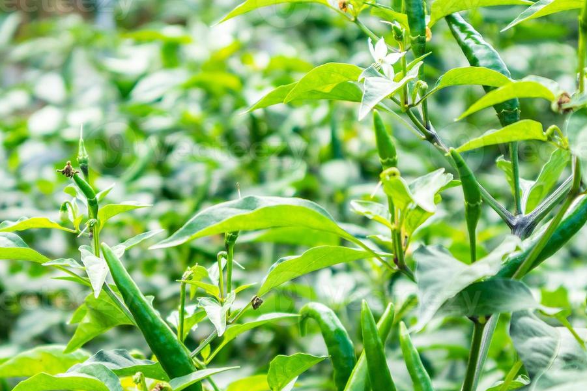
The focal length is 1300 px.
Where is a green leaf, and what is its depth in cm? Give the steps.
Position in the image: (255, 219)
Endpoints: (153, 246), (327, 214)
Span in the image = sqrt((327 - 153)^2 + (246 - 214)^2) = 177 px
Real span ≈ 7.8 cm
Distance = focal length * real span / span in the image = 1300 * 7.8 / 177 = 57.3 cm
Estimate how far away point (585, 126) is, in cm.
50.6
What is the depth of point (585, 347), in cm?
53.4
